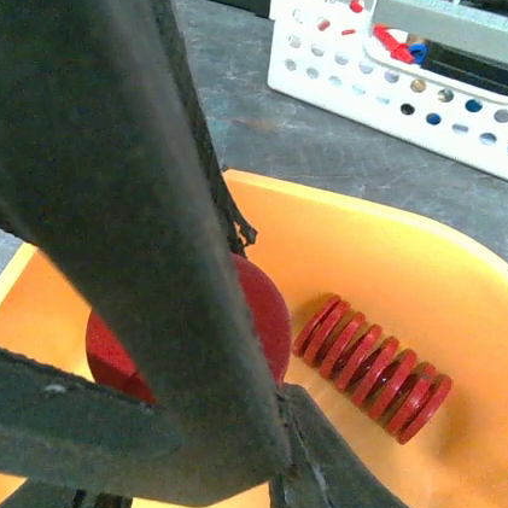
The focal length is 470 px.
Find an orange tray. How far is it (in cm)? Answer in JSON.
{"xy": [486, 473], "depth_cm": 14.0}
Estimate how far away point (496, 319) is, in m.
0.145
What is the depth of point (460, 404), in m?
0.158
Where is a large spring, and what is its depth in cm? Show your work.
Location: (398, 391)
Endpoints: (348, 394), (395, 339)
Apparent size = √((395 - 348)² + (394 - 339)²) = 72 px
Actual size ≈ 2.7 cm
Depth = focal length × actual size / apparent size = 470 × 2.7 / 72 = 17.6 cm
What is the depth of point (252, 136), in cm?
27.5
